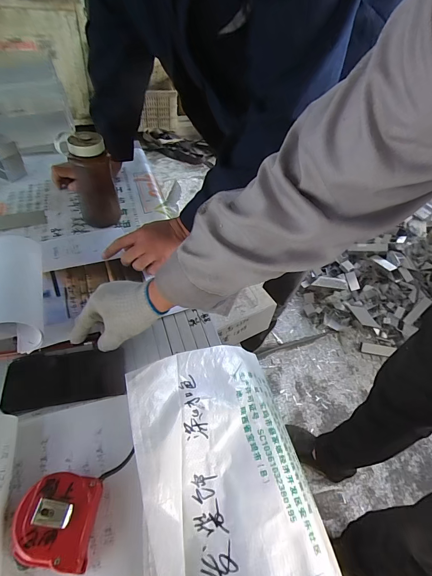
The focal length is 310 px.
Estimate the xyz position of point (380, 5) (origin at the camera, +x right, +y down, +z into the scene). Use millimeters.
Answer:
(268, -459, 508)

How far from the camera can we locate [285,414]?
1.108 metres

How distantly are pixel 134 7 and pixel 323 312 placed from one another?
121.7 centimetres

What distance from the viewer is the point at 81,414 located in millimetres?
438

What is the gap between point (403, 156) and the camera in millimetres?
247

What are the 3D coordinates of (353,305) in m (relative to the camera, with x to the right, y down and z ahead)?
(0.611, 0.077, 1.386)

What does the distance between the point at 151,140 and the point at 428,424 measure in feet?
8.240

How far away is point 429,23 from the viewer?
193mm

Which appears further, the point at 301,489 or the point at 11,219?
the point at 11,219

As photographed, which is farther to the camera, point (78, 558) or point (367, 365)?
point (367, 365)

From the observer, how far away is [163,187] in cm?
207.5

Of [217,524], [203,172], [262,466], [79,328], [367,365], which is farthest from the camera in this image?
[203,172]

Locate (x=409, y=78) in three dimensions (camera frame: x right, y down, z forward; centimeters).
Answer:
(13.1, -14.1, 21.0)

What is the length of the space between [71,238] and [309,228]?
55.3cm

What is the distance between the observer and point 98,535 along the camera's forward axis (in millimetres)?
354

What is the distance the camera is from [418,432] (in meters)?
0.698

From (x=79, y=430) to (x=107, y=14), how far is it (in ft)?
2.556

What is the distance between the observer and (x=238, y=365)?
503 millimetres

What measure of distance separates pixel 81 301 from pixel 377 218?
1.603ft

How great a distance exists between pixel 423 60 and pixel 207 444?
1.451ft

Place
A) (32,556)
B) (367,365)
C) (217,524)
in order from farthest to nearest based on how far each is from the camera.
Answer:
(367,365)
(217,524)
(32,556)

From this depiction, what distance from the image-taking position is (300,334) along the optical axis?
1334mm

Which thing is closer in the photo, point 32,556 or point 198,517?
point 32,556
